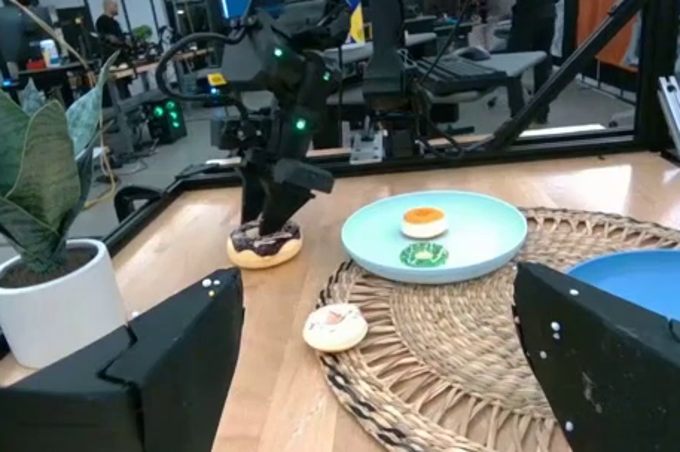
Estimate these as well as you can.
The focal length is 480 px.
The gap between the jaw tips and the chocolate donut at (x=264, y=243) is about 409 mm.
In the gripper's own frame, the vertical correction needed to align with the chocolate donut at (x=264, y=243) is 169 mm down.
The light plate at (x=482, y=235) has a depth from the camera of 493 mm.
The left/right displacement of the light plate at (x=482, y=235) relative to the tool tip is 145 mm to the right.
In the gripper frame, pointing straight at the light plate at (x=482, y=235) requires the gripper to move down.
